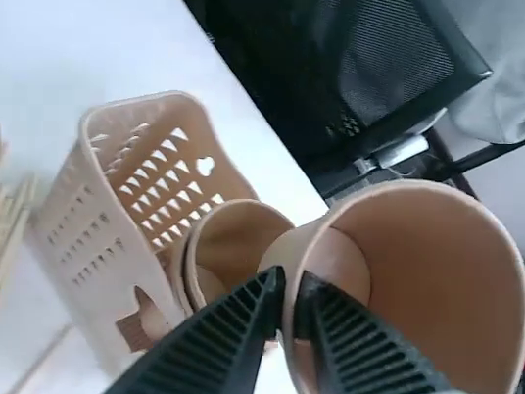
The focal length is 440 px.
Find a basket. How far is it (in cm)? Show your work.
Location: (147, 168)
Opposite edges: (50, 274), (231, 163)
Apparent span = √((231 − 50)² + (274 − 163)²) = 212 px
Actual span ≈ 15.7 cm
Depth = focal length × actual span / apparent span = 440 × 15.7 / 212 = 32.6 cm
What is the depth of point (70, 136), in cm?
36.9
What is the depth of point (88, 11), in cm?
42.4
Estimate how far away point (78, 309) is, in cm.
32.4
